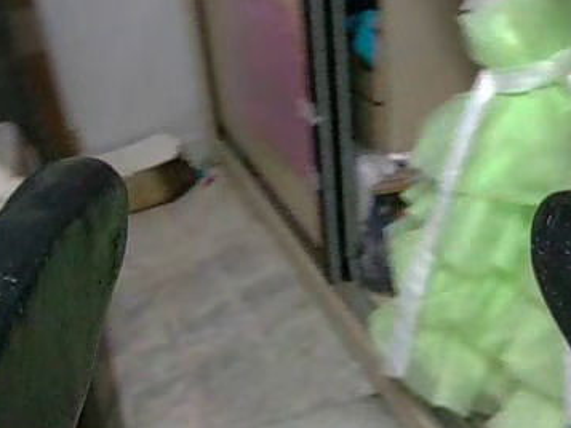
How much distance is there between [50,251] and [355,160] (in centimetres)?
100.6

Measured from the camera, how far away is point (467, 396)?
2.583ft

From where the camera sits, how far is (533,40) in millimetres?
685

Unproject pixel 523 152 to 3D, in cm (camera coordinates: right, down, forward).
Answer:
(25.8, -6.7, 69.7)

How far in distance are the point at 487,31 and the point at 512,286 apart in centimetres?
28.8

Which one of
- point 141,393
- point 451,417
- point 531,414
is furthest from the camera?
point 141,393

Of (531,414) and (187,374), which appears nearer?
(531,414)

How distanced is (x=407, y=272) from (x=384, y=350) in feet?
0.407

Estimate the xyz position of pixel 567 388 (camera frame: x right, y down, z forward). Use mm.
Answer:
(273, 169, 640)

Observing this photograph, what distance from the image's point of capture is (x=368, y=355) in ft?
3.526

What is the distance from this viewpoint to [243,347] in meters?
1.182

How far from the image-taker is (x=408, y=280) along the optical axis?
820 mm

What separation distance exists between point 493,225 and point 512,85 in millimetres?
158

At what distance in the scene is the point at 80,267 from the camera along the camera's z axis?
0.082 m

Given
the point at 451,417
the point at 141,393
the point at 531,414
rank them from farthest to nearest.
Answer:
the point at 141,393
the point at 451,417
the point at 531,414

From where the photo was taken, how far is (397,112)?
0.979 metres

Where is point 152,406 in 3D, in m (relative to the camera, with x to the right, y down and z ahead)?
(-0.215, 0.311, 1.085)

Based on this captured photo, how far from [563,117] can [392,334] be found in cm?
36.3

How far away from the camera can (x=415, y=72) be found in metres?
0.947

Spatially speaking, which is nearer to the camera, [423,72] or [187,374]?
[423,72]

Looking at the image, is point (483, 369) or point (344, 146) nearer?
point (483, 369)

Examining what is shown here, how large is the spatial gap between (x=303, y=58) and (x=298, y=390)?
1.762 feet

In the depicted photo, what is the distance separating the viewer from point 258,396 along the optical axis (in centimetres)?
108.3
